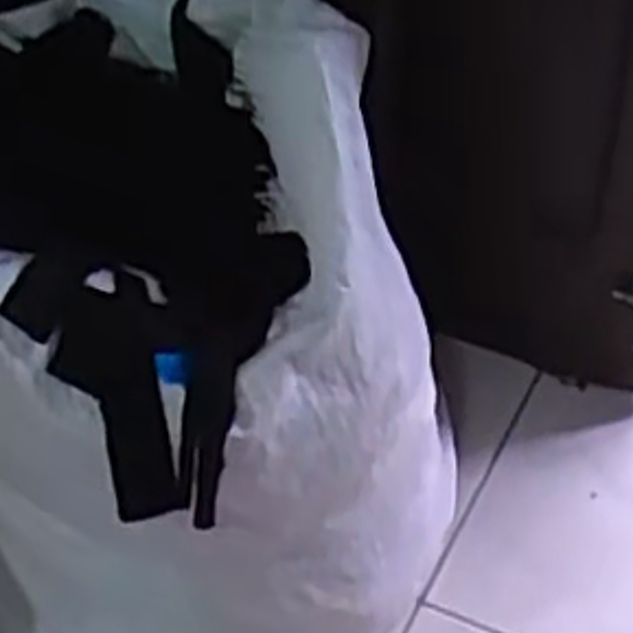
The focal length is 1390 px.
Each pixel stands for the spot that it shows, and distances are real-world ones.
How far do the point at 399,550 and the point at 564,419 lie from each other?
1.094 feet

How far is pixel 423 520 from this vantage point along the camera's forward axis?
111.2 cm

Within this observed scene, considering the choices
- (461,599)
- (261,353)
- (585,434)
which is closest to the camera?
(261,353)

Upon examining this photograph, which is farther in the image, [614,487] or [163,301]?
[614,487]

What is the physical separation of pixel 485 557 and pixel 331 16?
20.64 inches

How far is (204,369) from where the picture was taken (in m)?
0.92

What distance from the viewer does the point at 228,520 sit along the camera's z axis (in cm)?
96.9

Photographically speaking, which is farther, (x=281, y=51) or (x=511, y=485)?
(x=511, y=485)

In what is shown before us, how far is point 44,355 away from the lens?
92.0 centimetres

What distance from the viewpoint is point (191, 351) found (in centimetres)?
92.7

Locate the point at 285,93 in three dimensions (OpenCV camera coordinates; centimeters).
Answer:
(-2.1, -15.3, 95.7)

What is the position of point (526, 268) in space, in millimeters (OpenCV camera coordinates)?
(196, -45, 1293)

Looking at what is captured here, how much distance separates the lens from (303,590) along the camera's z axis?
1.04 metres

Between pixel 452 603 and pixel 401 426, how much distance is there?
10.42 inches

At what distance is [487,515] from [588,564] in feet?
0.33

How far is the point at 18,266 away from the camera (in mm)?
934

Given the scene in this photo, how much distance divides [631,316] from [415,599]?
0.34 metres

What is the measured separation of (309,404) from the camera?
3.087 ft

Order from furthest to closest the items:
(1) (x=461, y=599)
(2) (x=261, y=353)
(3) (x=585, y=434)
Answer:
(3) (x=585, y=434)
(1) (x=461, y=599)
(2) (x=261, y=353)

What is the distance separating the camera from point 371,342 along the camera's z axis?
3.170ft

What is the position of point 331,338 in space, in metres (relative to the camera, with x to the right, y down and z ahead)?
(0.010, 0.015, 0.935)

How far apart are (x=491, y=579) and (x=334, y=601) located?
0.705ft

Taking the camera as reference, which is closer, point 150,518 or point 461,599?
point 150,518
